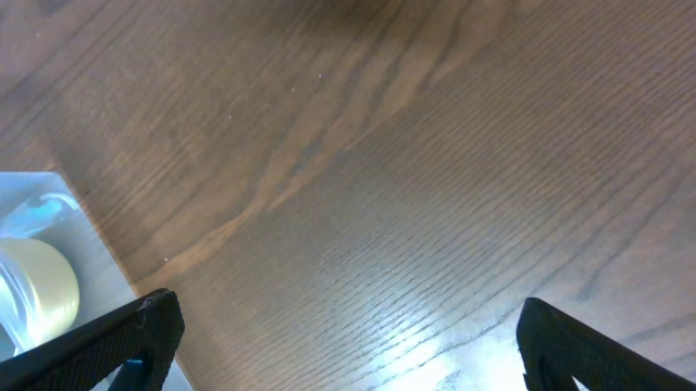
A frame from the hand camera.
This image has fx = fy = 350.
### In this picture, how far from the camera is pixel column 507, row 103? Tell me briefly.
The depth of pixel column 507, row 103 is 23.4 centimeters.

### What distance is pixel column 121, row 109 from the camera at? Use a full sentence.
Seen from the camera, pixel column 121, row 109 lies at a depth of 29.4 centimeters.

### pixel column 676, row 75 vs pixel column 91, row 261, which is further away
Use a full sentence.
Given pixel column 676, row 75 and pixel column 91, row 261, the farther one from the lens is pixel column 91, row 261.

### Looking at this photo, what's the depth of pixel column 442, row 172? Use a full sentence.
In camera coordinates, pixel column 442, row 172 has a depth of 24.8 centimeters.

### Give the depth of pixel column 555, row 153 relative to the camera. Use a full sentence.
In this image, the depth of pixel column 555, row 153 is roughly 23.2 centimeters.

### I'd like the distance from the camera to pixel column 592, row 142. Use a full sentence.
The camera is separated from pixel column 592, row 142 by 22.7 centimeters.

